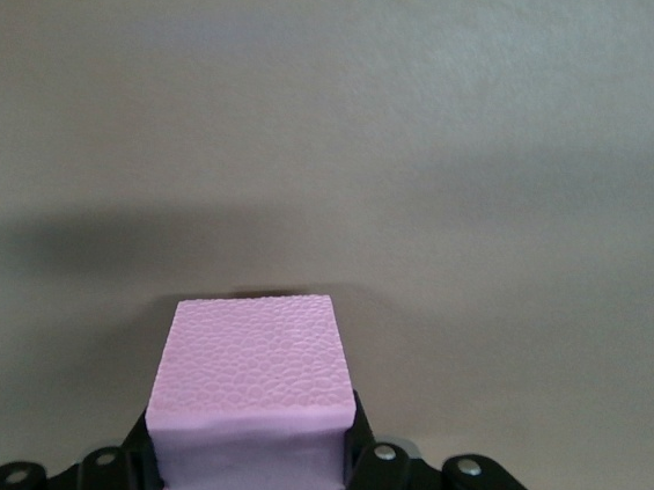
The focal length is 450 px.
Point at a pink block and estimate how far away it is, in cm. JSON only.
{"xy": [251, 410], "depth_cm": 12.2}
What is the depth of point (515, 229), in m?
0.198
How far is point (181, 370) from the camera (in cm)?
13.6
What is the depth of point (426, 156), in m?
0.193
